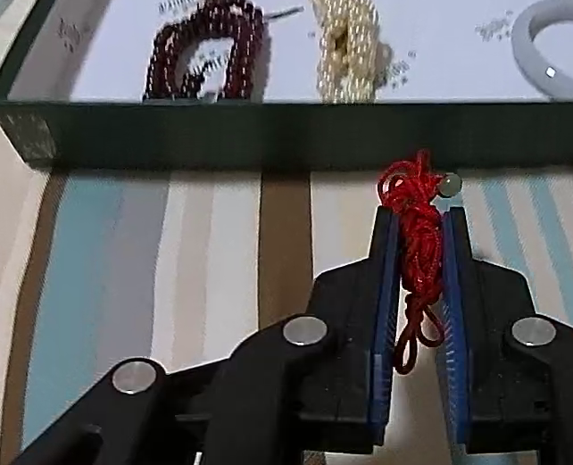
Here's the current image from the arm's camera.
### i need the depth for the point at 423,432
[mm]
~142 mm

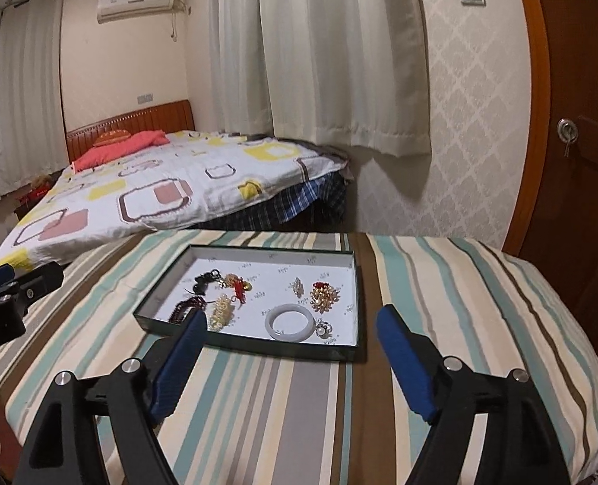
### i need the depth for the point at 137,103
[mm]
~2073 mm

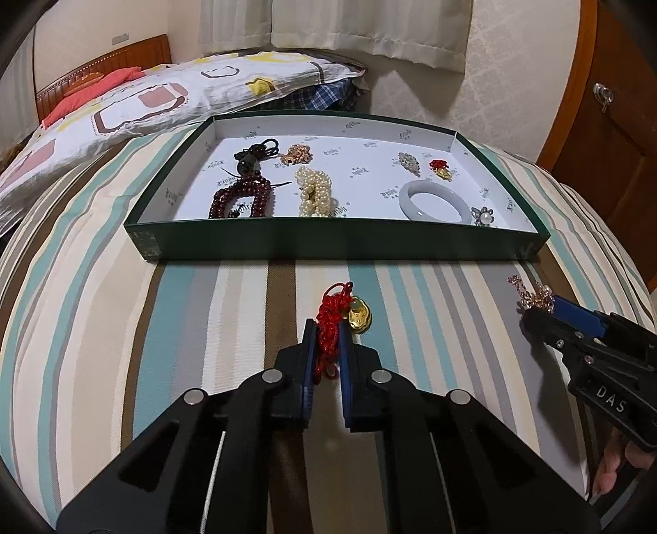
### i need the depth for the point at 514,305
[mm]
~150 mm

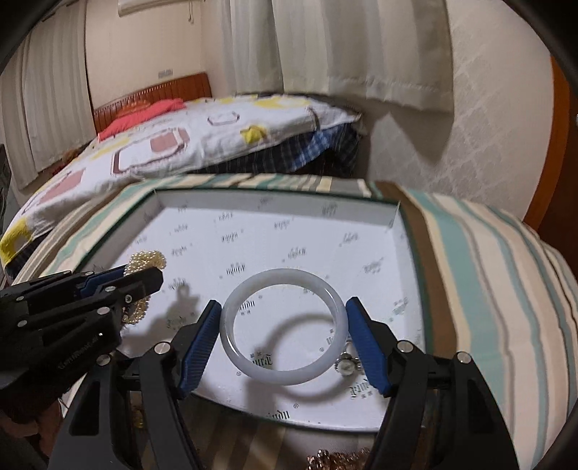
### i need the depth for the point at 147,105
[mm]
~1489 mm

